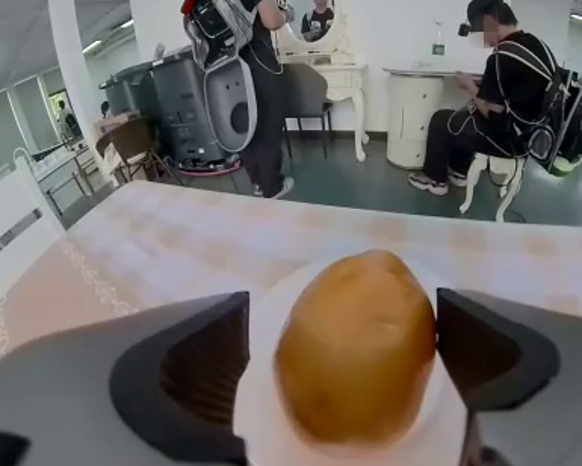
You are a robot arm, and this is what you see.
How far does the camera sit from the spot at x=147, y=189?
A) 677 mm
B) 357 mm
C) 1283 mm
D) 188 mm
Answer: B)
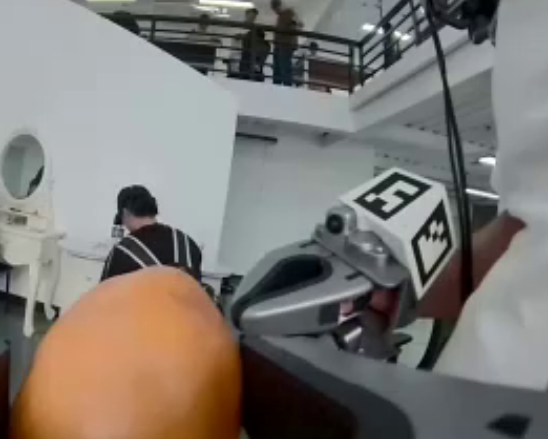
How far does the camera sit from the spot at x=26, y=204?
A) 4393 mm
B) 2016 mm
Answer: B)
